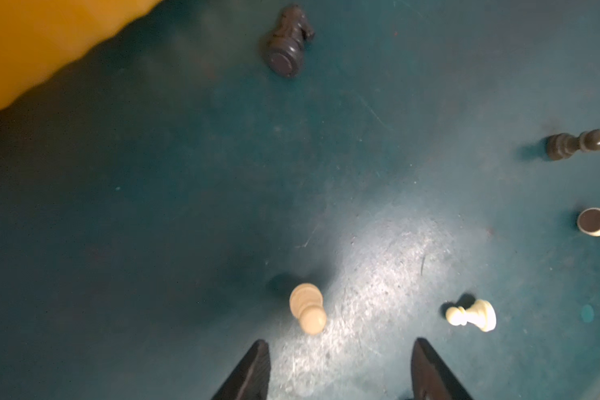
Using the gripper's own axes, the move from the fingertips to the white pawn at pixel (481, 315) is 7.7cm right, 2.8cm down and 4.5cm forward.
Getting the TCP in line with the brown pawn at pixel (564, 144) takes 13.3cm right and 4.7cm up.
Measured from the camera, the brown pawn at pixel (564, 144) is 16.0cm away.
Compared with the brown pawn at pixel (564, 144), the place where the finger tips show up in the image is lower.
